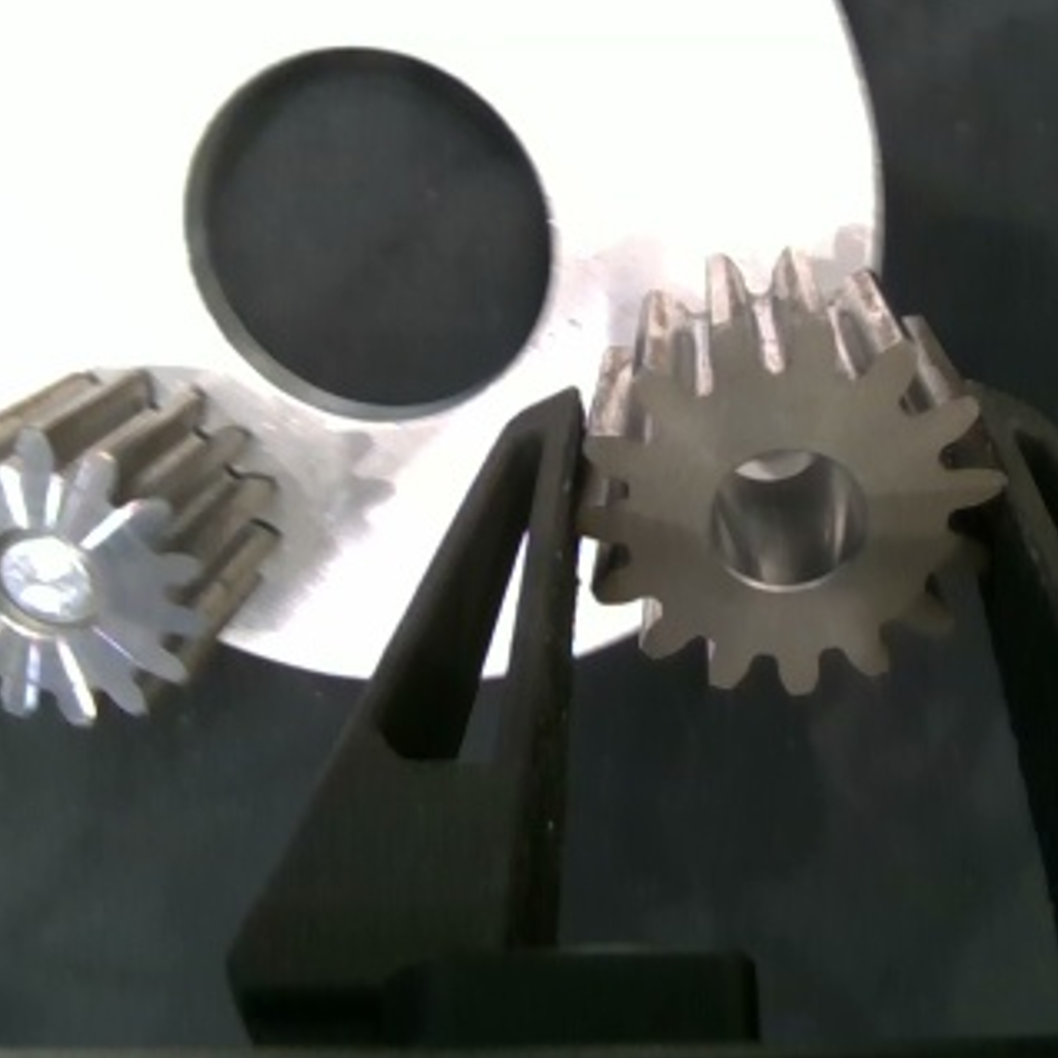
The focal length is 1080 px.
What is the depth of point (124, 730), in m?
0.185
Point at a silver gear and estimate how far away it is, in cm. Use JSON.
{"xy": [783, 407], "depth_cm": 10.0}
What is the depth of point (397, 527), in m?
0.161
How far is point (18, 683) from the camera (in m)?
0.137
